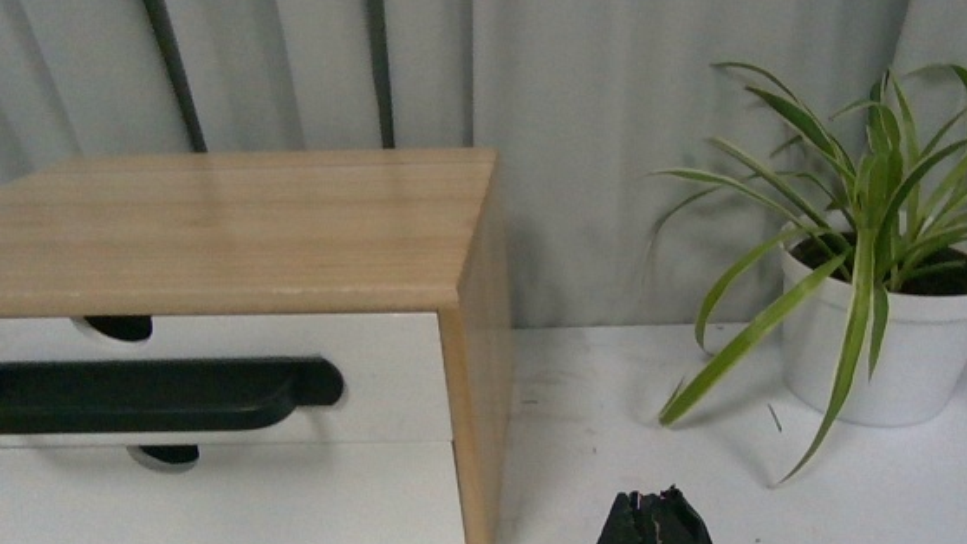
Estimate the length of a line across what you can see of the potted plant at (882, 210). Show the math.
Physical span ≈ 28.4 cm
Edges: (882, 77), (882, 423)
Span in pixels = 423 − 77 = 346 px
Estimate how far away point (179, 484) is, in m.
0.382
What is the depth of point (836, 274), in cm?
53.1
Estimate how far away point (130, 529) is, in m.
0.401
